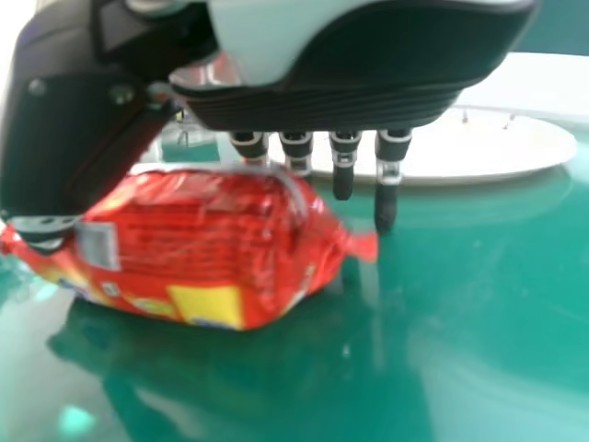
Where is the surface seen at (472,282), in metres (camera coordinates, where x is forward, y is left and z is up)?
(0.137, -0.067, -0.026)

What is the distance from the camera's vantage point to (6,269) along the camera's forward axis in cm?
19.3

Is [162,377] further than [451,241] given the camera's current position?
No

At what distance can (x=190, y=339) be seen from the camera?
0.127 m

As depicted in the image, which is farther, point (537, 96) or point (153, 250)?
point (537, 96)

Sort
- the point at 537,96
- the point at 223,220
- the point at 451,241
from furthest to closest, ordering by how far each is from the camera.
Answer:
the point at 537,96
the point at 451,241
the point at 223,220

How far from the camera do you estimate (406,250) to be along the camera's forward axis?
0.545 feet

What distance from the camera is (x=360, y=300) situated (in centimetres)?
13.7

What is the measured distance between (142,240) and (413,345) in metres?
0.094

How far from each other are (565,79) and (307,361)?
52.6cm

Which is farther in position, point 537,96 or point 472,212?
point 537,96

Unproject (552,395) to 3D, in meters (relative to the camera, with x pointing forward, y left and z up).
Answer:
(0.082, -0.072, -0.053)

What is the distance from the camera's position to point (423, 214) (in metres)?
0.197

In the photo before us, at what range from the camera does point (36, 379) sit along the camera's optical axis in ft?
0.348

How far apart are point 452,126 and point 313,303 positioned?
32.7cm

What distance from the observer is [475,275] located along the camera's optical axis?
0.141m

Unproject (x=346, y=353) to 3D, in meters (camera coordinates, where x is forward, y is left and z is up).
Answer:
(0.113, -0.011, -0.045)

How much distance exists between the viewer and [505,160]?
0.857 feet

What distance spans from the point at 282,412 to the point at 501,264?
0.113 meters

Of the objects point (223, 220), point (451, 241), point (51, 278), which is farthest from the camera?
point (451, 241)

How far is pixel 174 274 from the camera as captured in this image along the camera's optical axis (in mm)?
94

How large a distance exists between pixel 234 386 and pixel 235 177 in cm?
6.7

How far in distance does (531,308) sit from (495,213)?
0.276ft
